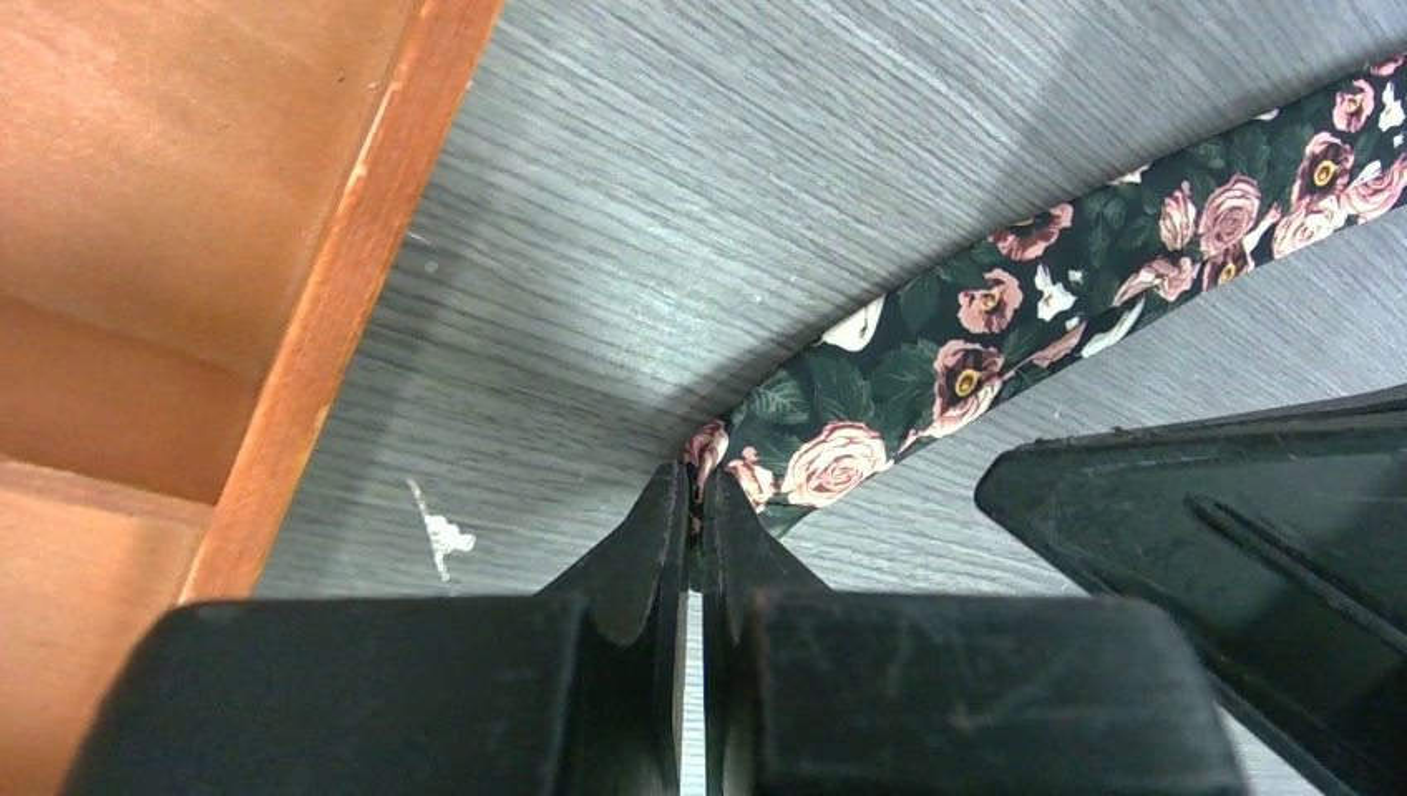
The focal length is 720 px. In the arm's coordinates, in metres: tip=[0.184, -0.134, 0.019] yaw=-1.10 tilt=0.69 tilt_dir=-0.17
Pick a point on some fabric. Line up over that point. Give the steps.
Fabric: pixel (1072, 277)
Going straight down, the gripper lands at: (672, 470)
Offset right in the picture ≈ 0.096 m
Offset up in the picture ≈ 0.039 m
Picture right, in the arm's axes = (cos(yaw), sin(yaw)) = (cos(-1.10), sin(-1.10)) = (0.454, -0.891)
Picture up, in the arm's axes = (-sin(yaw), cos(yaw)) = (0.891, 0.454)
Move = offset right × picture right + offset up × picture up = 0.096 × (0.454, -0.891) + 0.039 × (0.891, 0.454) = (0.078, -0.068) m
Target = tip + move = (0.184, -0.134) + (0.078, -0.068) = (0.262, -0.202) m
Length of the move = √(0.078² + (-0.068)²) = 0.103 m
Lined up to begin with (within 0.02 m)? 0.103 ≥ 0.02, so no
